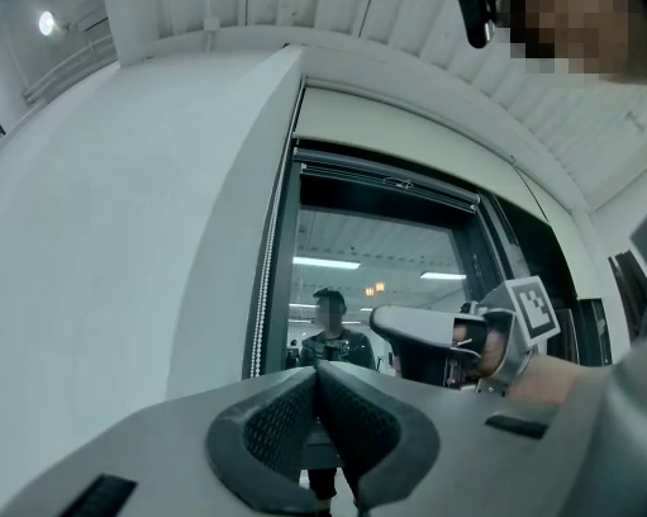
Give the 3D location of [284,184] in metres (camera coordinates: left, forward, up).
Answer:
(0.115, 0.546, 0.223)

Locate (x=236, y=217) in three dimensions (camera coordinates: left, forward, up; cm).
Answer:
(10.7, 22.1, 5.2)

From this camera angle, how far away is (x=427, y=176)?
2.287ft

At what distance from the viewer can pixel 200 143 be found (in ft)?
0.61

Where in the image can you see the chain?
[263,297]

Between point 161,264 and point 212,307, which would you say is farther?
point 212,307

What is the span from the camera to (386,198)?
0.69m

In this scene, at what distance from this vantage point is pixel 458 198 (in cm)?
72.0

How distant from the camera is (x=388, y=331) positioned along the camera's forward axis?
16.7cm

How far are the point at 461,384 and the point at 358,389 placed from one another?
6.37 inches

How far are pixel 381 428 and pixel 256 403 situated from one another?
48 millimetres

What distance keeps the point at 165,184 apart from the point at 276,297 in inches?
11.75

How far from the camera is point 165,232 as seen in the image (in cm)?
12.8

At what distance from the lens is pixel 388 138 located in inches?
28.00

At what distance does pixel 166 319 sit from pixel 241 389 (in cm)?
7.9

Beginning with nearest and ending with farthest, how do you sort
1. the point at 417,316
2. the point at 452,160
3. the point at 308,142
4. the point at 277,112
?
the point at 417,316
the point at 277,112
the point at 308,142
the point at 452,160

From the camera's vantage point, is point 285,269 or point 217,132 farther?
point 285,269

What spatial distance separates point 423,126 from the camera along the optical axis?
35.86 inches
